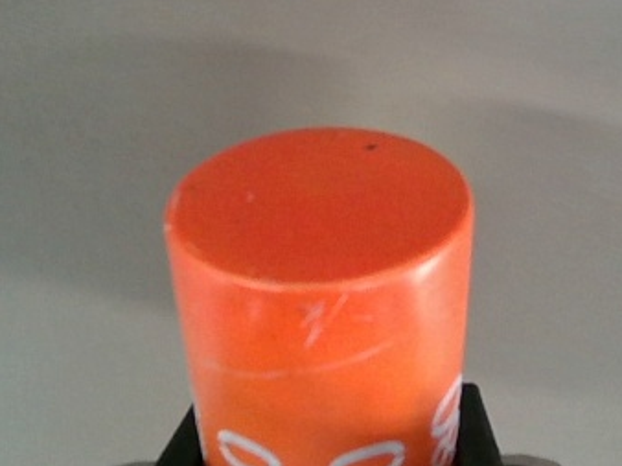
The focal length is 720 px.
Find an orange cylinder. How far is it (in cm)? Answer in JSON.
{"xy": [319, 245], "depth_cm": 10.0}
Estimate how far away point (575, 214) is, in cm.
19.0
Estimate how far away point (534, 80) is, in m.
0.173
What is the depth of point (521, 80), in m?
0.173
